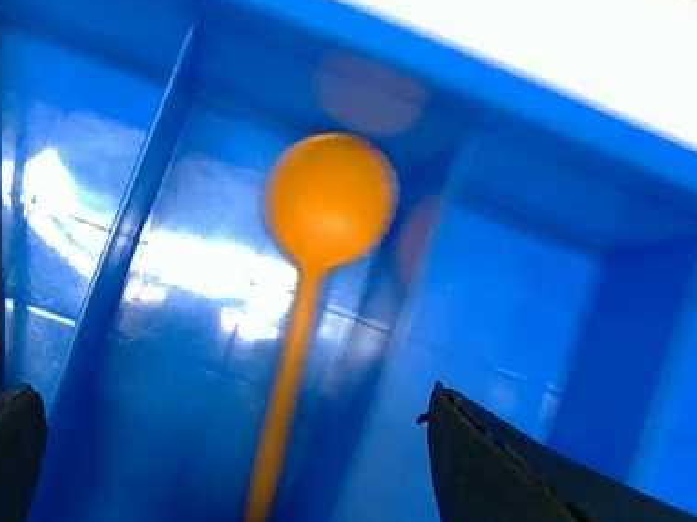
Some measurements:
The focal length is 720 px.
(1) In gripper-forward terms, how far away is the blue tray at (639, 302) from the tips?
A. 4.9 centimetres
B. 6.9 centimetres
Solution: B
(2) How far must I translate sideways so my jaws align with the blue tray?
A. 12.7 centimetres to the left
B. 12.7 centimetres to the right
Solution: B
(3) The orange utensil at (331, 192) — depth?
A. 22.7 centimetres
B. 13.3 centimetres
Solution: A
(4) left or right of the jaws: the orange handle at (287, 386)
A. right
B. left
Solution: A
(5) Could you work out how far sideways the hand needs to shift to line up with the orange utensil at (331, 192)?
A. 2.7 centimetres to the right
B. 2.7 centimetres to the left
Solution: A
